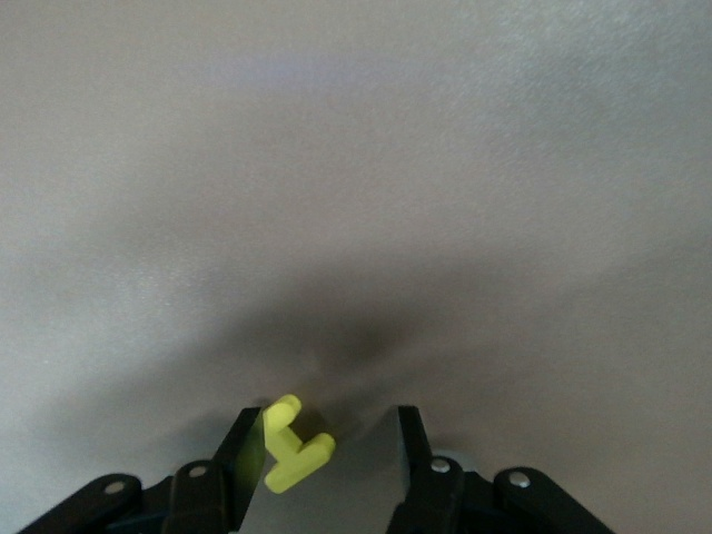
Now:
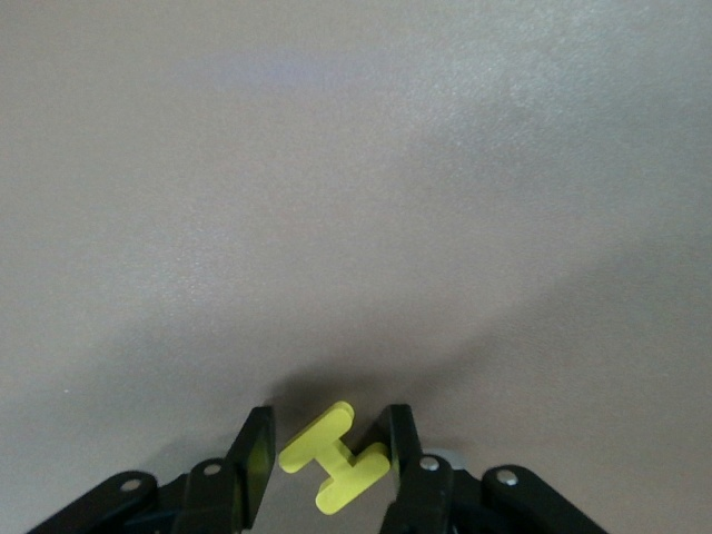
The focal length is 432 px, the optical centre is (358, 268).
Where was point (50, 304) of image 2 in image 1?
[27, 286]
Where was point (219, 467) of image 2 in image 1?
on the gripper
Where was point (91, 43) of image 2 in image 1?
[41, 47]
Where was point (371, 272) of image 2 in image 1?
[296, 273]
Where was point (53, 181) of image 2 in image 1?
[21, 177]
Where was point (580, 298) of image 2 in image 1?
[498, 310]
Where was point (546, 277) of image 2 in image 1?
[465, 287]
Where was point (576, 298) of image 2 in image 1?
[495, 310]
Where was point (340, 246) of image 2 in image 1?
[268, 247]
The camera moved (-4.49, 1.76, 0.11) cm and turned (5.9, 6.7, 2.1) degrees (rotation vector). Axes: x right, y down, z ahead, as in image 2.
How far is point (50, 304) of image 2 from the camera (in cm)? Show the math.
Same point in image 1: (27, 286)
Lens distortion: small
Corrected for the turn = (27, 286) rotated by (-5.9, -6.7, -2.1) degrees = (-64, 350)
Disparity in x = -64 - 50 = -114 px
Pixels from centre = -64 - 358 = -422 px
Depth = (focal length · move right - pixels from centre · move ahead) / disparity = (432 · (-4.49) - (-422) · 0.11) / (-114) = (-1939.68 - (-46.42)) / (-114) = -1893.26 / (-114) = 16.6 cm
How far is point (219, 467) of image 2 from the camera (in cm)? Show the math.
Same point in image 1: it moves with the camera, so can't triangulate
Depth by eye ≈ 11.4 cm
